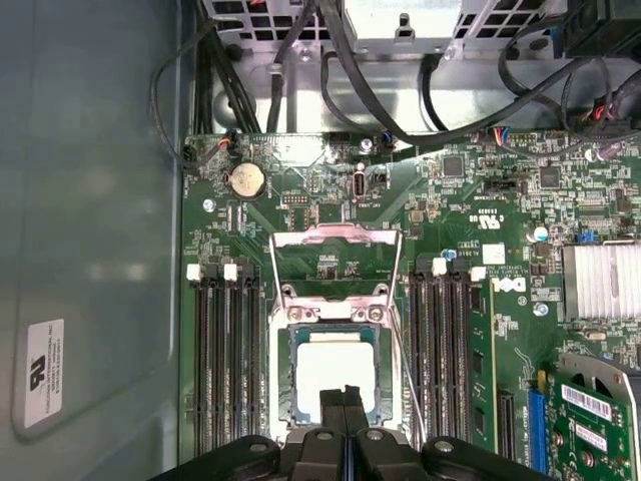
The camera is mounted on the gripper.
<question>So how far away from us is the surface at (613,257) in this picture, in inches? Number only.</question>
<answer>8.9</answer>
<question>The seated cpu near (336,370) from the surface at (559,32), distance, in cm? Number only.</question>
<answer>20.7</answer>
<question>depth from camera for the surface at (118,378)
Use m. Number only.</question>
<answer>0.168</answer>
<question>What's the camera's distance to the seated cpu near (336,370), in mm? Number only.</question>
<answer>222</answer>
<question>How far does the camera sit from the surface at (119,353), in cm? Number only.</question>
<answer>16.9</answer>
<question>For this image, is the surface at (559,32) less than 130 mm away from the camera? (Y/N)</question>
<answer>N.</answer>
